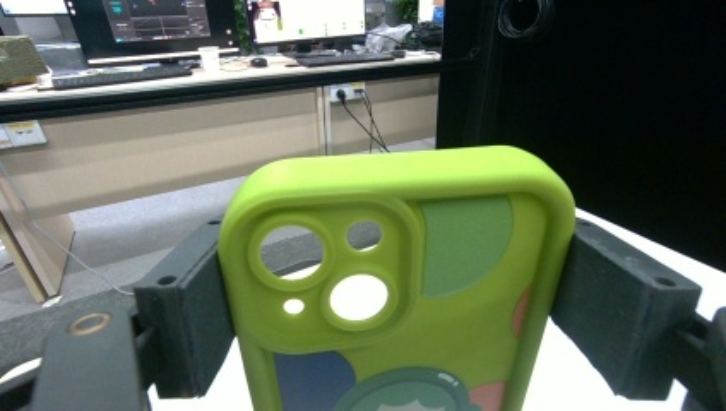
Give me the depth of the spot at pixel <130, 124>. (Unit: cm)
about 132.1cm
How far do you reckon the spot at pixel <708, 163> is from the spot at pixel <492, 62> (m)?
about 0.697m
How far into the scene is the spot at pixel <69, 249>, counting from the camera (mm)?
about 1679mm
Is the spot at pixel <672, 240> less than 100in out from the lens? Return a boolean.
true
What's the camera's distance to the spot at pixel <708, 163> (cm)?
about 93.2cm
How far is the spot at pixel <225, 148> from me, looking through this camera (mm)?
about 1528mm
